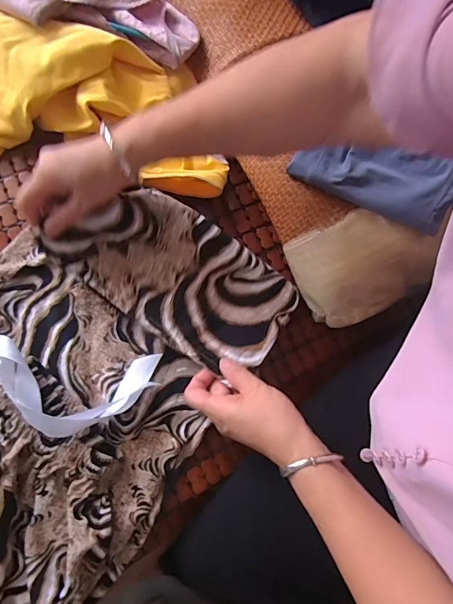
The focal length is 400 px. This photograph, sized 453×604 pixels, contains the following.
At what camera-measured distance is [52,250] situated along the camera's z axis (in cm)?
40.4

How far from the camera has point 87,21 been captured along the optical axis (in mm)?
459

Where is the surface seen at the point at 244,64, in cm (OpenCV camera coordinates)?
(1.3, -18.3, 32.1)

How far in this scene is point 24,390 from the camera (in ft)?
1.230

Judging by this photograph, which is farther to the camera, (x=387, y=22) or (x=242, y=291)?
(x=242, y=291)

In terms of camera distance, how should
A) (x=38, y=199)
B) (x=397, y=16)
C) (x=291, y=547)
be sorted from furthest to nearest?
1. (x=291, y=547)
2. (x=38, y=199)
3. (x=397, y=16)

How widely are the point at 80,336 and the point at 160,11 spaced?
38.6 cm

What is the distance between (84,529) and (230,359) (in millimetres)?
210

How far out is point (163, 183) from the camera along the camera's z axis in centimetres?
46.2

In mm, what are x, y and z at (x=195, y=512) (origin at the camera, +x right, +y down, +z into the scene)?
(-34, 223, 415)

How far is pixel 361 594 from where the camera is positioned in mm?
286

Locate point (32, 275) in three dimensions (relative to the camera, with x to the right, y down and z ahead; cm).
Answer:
(-21.6, -2.8, 43.2)

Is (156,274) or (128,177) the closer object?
(128,177)

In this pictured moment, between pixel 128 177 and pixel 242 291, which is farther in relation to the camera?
pixel 242 291

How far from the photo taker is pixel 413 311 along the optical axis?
1.641ft

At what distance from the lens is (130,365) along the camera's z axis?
429 millimetres

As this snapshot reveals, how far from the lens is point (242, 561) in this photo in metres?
0.407

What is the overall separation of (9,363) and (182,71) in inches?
15.10

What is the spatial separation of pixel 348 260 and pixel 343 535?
260 millimetres

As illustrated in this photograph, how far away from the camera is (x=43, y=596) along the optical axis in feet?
1.108

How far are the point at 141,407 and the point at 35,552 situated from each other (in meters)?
0.161

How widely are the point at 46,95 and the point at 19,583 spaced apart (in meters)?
0.484

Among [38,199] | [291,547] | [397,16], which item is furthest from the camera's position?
[291,547]
